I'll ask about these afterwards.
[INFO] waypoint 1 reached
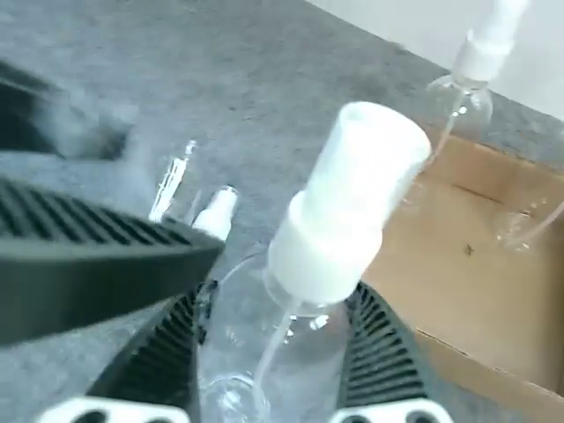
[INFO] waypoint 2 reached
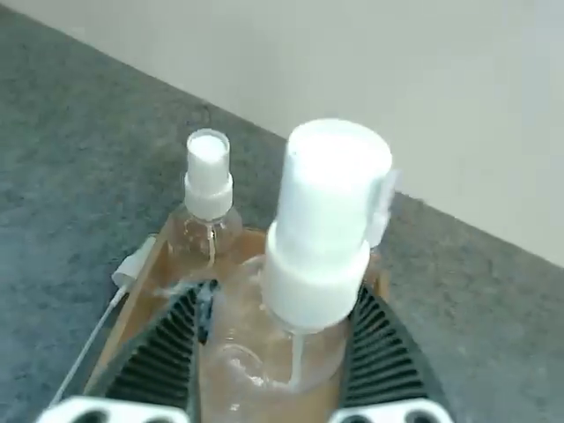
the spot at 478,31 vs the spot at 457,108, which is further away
The spot at 457,108 is more distant.
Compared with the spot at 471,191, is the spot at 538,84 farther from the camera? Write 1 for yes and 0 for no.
0
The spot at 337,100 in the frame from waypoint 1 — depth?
Roughly 360 millimetres.
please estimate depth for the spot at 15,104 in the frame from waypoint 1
I'd estimate 92 millimetres.
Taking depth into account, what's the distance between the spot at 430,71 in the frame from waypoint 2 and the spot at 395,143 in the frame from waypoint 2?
That's roughly 70 millimetres.
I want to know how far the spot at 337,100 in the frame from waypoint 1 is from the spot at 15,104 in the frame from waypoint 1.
It comes to 298 millimetres.
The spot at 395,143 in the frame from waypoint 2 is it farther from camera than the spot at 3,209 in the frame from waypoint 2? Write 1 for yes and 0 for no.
1
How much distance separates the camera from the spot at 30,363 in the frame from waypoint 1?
Close to 201 millimetres.
